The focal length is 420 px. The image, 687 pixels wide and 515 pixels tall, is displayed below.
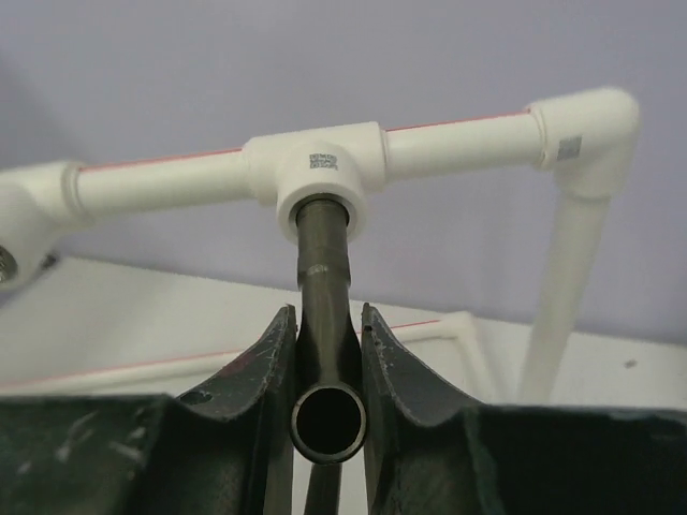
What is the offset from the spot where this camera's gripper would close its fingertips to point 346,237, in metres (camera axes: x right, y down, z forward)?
(0.005, -0.029, 0.015)

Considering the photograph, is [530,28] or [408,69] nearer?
[530,28]

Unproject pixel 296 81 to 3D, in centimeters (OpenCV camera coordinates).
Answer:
(-5.4, -20.7, 48.2)

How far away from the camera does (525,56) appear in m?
0.396

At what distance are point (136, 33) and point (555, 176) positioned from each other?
1.699 feet

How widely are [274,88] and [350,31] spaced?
0.380 ft

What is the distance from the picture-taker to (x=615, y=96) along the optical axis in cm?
18.7

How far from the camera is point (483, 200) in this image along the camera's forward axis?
50.3 centimetres

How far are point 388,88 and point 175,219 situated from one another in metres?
0.424

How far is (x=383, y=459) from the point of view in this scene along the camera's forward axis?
0.278 feet

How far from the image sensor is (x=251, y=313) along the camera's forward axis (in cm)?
66.9

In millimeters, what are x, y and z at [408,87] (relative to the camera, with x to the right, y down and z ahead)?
(70, -186, 448)

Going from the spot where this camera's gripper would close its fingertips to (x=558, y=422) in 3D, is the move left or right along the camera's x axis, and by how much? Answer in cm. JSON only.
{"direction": "right", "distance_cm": 2.1}

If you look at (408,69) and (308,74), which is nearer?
(408,69)

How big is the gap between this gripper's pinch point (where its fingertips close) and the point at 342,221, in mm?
39

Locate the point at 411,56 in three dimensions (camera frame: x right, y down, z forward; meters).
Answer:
(0.070, -0.209, 0.427)

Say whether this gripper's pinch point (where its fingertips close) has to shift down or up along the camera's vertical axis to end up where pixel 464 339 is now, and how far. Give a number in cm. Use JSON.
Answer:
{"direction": "down", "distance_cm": 8.4}

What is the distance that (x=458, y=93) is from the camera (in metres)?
0.436

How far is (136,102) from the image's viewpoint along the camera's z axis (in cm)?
57.0

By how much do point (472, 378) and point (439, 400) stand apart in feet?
1.616

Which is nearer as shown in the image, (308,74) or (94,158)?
(308,74)

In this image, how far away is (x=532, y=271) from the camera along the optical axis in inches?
21.37

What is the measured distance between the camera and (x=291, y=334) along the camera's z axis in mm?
117

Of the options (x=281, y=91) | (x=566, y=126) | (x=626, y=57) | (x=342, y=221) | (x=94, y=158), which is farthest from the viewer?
(x=94, y=158)

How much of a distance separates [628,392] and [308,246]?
0.514m

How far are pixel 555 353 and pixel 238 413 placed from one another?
29.7 cm

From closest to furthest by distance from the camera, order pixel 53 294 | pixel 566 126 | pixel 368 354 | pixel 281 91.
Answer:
pixel 368 354
pixel 566 126
pixel 281 91
pixel 53 294
